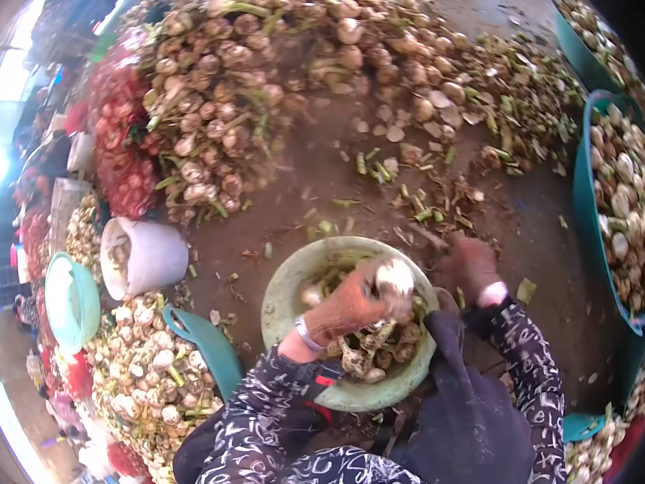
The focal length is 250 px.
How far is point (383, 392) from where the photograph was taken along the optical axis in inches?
17.11

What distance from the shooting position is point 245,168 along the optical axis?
0.562 meters

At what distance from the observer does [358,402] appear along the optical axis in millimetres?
437

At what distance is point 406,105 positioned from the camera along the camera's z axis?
47.9cm

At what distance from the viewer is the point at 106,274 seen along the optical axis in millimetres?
573

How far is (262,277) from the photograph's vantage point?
2.083 ft

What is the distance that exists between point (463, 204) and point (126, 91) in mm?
879

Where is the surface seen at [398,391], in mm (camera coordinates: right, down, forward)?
(153, 287, 406)

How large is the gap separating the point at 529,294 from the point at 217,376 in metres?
0.752

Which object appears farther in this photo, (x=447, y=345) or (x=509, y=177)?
(x=509, y=177)

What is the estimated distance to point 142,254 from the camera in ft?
1.794

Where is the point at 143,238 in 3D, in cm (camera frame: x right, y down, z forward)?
(-49.3, -1.7, 56.1)

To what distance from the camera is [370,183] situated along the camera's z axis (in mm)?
544

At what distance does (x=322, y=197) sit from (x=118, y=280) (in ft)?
2.335

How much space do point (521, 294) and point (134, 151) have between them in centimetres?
113.2

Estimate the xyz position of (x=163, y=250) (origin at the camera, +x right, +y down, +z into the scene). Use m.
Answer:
(-0.461, 0.018, 0.617)

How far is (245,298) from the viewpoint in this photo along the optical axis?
655mm

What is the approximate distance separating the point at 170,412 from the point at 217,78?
0.781 meters

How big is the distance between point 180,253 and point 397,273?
674mm

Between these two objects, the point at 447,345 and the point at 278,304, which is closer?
the point at 447,345
